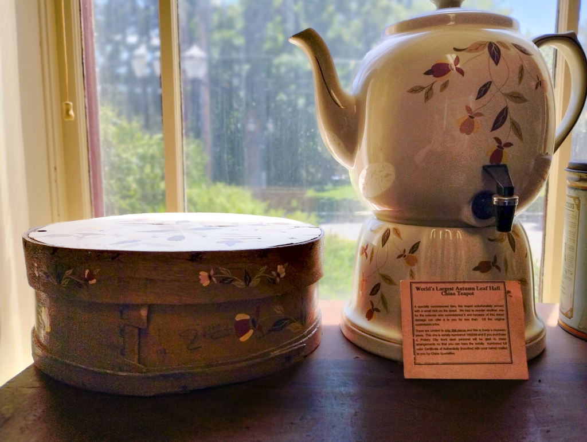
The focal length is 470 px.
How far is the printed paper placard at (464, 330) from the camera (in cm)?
56.2
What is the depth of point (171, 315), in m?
0.52
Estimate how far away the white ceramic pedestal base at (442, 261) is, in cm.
59.6
